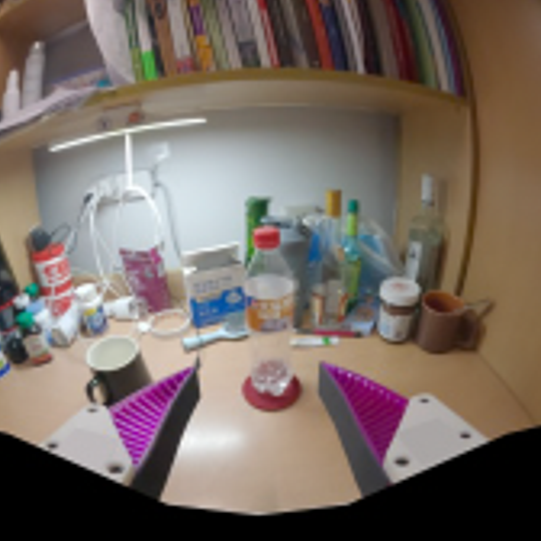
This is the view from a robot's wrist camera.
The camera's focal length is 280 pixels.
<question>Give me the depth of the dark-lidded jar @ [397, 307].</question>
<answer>48.7 cm</answer>
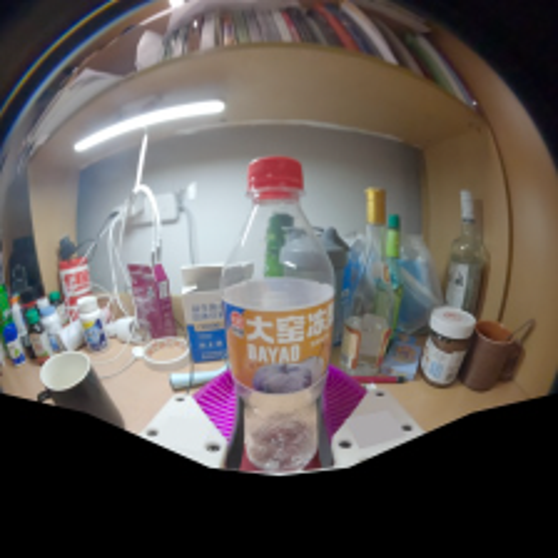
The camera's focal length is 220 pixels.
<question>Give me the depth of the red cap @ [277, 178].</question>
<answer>8.8 cm</answer>
